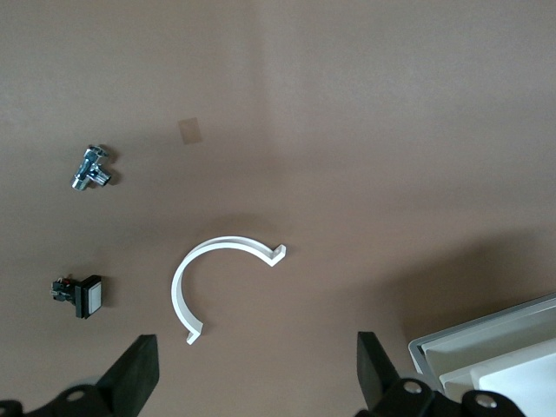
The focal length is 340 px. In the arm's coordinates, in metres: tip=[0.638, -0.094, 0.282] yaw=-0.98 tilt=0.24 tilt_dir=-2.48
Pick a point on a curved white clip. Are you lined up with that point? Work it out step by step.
Curved white clip: pixel (177, 278)
Where the gripper would land: (268, 190)
Gap right in the picture ≈ -0.124 m
Gap up in the picture ≈ -0.113 m
Picture right, in the arm's axes = (cos(yaw), sin(yaw)) = (cos(-0.98), sin(-0.98)) = (0.557, -0.830)
Picture up, in the arm's axes = (-sin(yaw), cos(yaw)) = (0.830, 0.557)
Move = gap right × picture right + gap up × picture up = -0.124 × (0.557, -0.830) + (-0.113) × (0.830, 0.557) = (-0.163, 0.040) m
Target = tip + move = (0.638, -0.094) + (-0.163, 0.040) = (0.475, -0.054) m
Length of the move = √((-0.163)² + 0.040²) = 0.168 m
Lined up (within 0.02 m)? 0.168 ≥ 0.02, so no
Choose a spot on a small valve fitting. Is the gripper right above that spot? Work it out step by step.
Small valve fitting: pixel (90, 168)
Where the gripper would land: (268, 190)
Gap right in the picture ≈ -0.213 m
Gap up in the picture ≈ 0.037 m
Picture right, in the arm's axes = (cos(yaw), sin(yaw)) = (cos(-0.98), sin(-0.98)) = (0.557, -0.830)
Picture up, in the arm's axes = (-sin(yaw), cos(yaw)) = (0.830, 0.557)
Move = gap right × picture right + gap up × picture up = -0.213 × (0.557, -0.830) + 0.037 × (0.830, 0.557) = (-0.088, 0.197) m
Target = tip + move = (0.638, -0.094) + (-0.088, 0.197) = (0.550, 0.103) m
Length of the move = √((-0.088)² + 0.197²) = 0.216 m
Lined up (within 0.02 m)? 0.216 ≥ 0.02, so no
